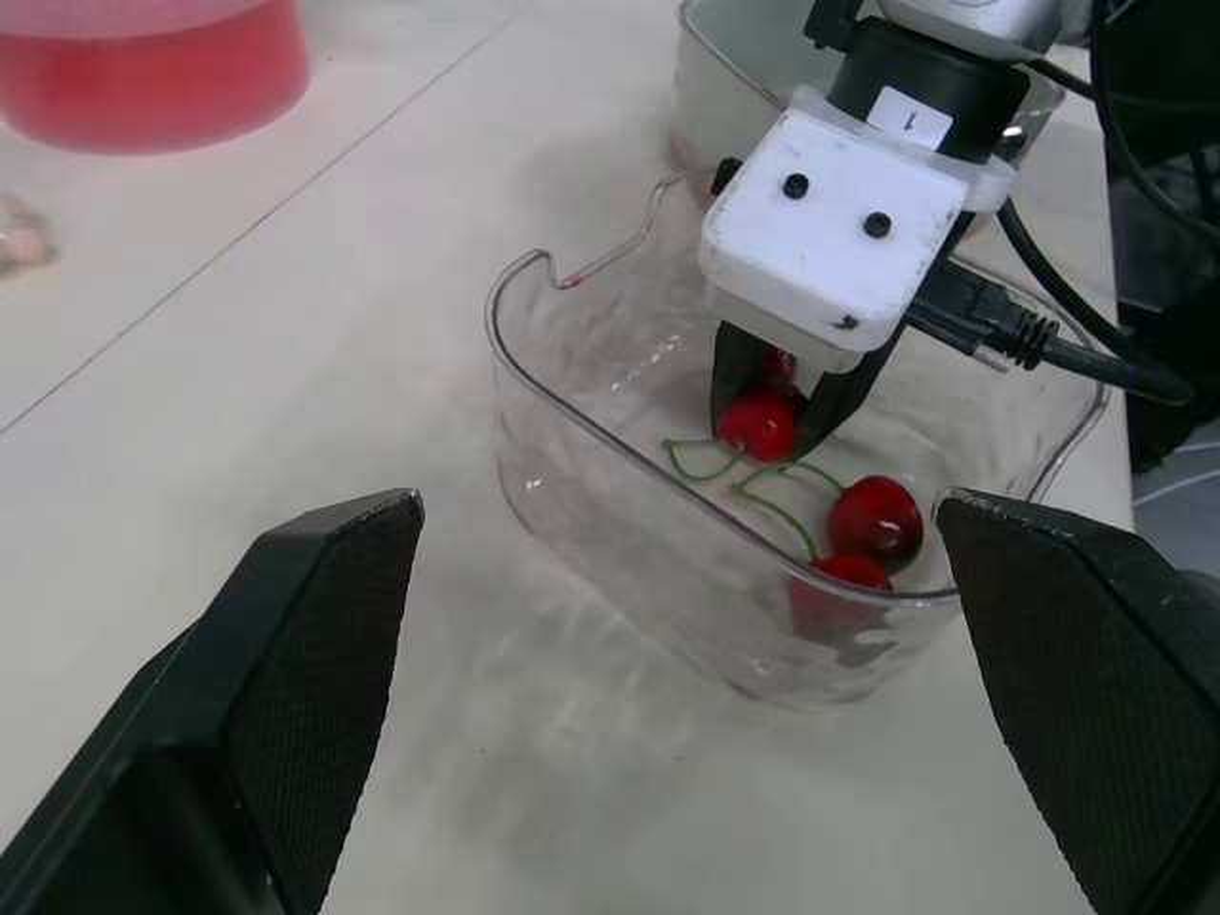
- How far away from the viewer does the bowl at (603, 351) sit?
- About 296 mm.
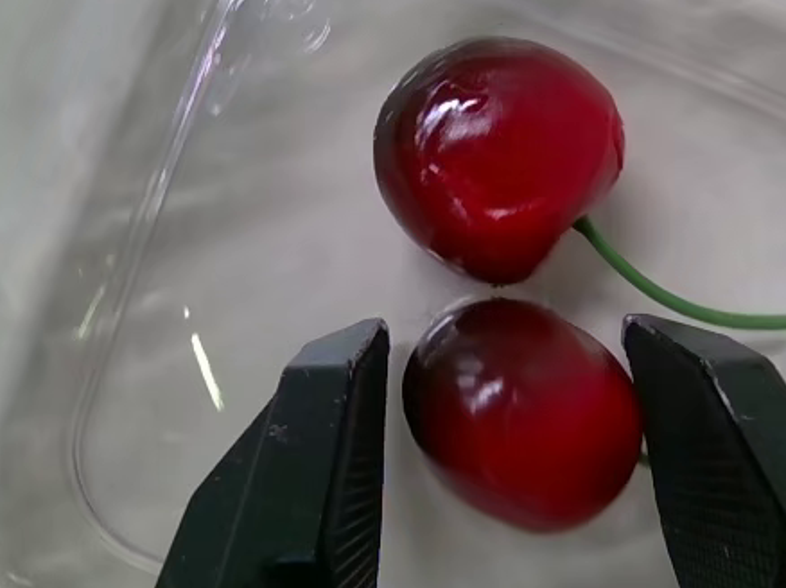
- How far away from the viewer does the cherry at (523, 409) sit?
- About 82 mm.
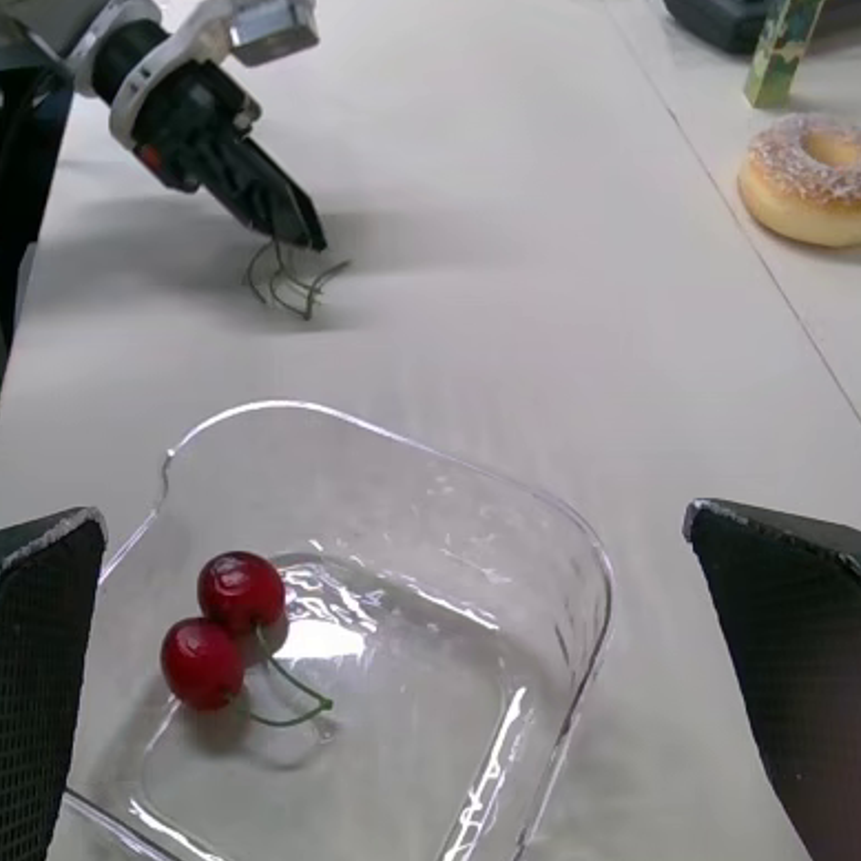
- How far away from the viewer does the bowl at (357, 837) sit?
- About 276 mm.
